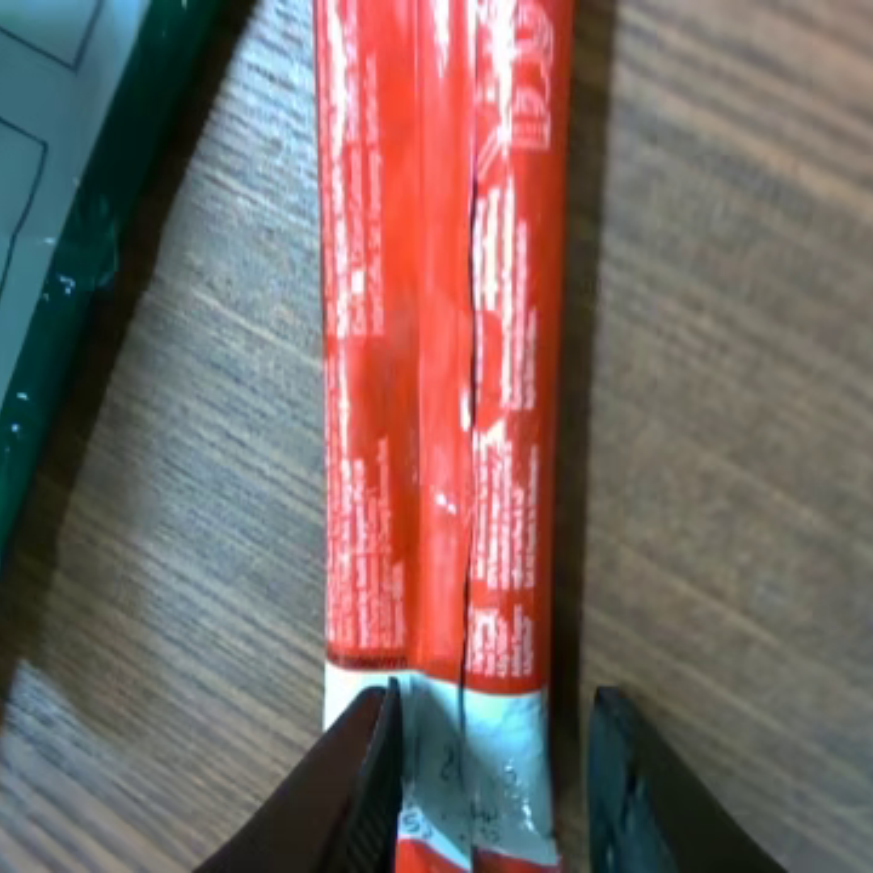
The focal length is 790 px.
Prompt: Distance from the jaw tips to the green packet at (42, 83) along the approach axis?
A. 3 centimetres
B. 6 centimetres
C. 10 centimetres
D. 20 centimetres
Response: A

Prompt: Left or right: where is the green packet at (42, 83) relative to the jaws?
A. right
B. left
Response: B

Prompt: What's the hand-relative offset to the slim red packet at (444, 71)?
A. 1 centimetre to the left; 7 centimetres down; 2 centimetres forward
B. 1 centimetre to the left; 7 centimetres up; 2 centimetres forward
Response: B

Prompt: Where is the green packet at (42, 83) vertically relative to where my hand is pointing, in the wrist camera image?
A. 7 centimetres up
B. 7 centimetres down
Response: A

